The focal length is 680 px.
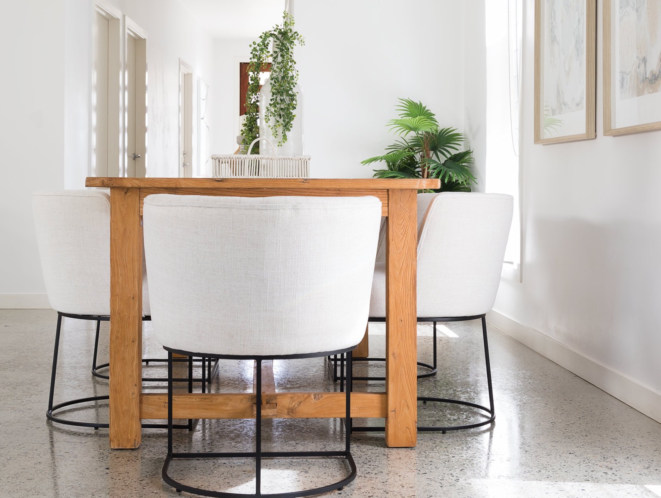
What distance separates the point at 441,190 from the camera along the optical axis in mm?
4750

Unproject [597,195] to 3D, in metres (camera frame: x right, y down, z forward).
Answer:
(1.13, -0.23, 2.84)

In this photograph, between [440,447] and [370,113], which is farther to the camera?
[370,113]

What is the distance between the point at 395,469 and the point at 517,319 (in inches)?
84.2

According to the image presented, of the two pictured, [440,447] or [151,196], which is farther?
[440,447]

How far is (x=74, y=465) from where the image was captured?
192 centimetres

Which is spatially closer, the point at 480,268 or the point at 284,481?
the point at 284,481

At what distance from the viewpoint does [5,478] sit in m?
1.82

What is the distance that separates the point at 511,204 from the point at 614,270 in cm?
73

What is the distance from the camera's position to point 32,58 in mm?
4692

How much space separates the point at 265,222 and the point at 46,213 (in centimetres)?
97

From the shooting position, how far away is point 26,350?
345 centimetres

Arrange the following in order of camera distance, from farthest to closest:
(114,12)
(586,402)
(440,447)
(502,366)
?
(114,12), (502,366), (586,402), (440,447)

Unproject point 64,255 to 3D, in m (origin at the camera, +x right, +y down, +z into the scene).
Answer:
(-0.85, 0.02, 2.15)

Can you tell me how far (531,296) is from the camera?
11.9 ft

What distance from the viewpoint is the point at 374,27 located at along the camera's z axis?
496 cm

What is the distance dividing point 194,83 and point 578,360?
24.2 ft

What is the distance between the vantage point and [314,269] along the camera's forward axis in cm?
158

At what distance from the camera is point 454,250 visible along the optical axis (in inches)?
86.7

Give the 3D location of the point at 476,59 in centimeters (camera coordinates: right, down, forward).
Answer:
(101, -130, 467)

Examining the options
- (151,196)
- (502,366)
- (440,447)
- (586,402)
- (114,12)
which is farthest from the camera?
(114,12)

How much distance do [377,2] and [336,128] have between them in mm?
972

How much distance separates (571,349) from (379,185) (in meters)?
1.63
